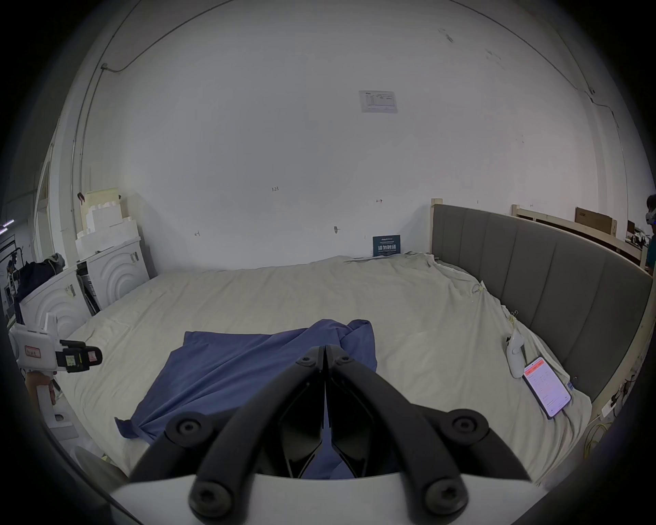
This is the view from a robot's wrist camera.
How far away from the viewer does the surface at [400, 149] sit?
About 98.7 centimeters.

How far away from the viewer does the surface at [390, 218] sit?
About 113.1 centimeters.

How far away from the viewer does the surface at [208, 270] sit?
About 126.8 centimeters.

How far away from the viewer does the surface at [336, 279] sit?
About 87.7 centimeters.

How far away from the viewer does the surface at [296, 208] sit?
About 112.4 centimeters.

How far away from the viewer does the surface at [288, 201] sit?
About 111.2 centimeters.

